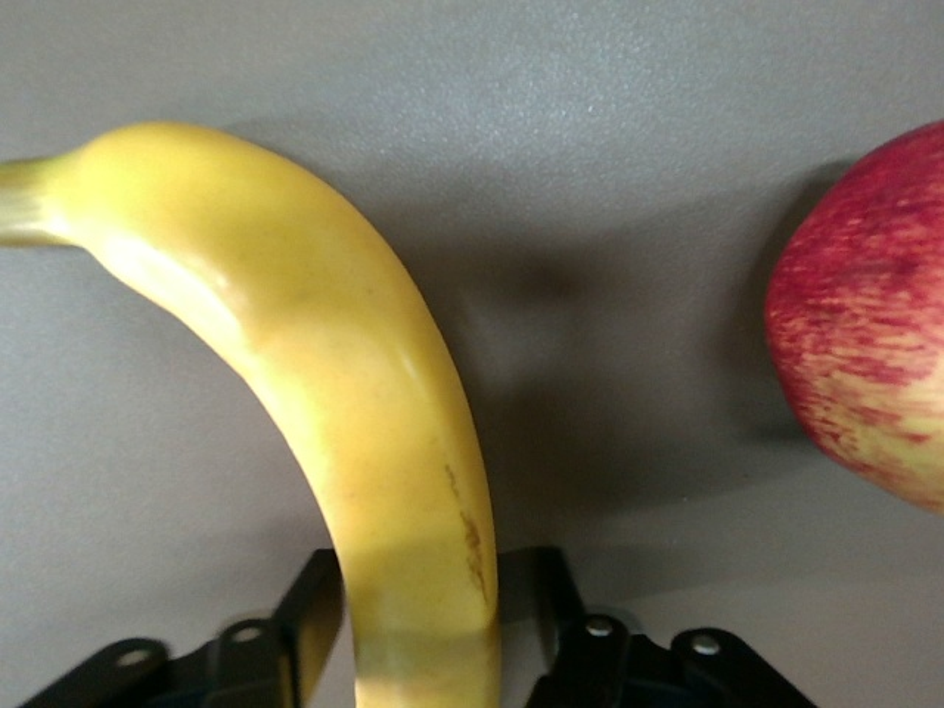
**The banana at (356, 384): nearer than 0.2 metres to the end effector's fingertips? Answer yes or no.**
yes

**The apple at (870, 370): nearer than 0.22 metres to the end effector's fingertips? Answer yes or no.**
yes

